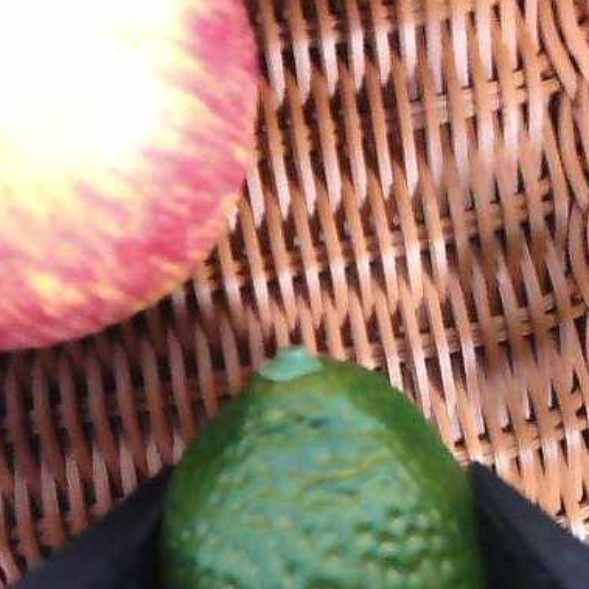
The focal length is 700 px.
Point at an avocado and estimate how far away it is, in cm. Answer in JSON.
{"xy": [322, 549], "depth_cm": 8.3}
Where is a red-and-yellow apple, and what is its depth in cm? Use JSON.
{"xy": [5, 145], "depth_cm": 7.4}
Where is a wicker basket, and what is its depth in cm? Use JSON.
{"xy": [563, 252], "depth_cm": 14.7}
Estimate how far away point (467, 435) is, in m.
0.148
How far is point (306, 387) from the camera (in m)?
0.098
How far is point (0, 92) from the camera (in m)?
0.073
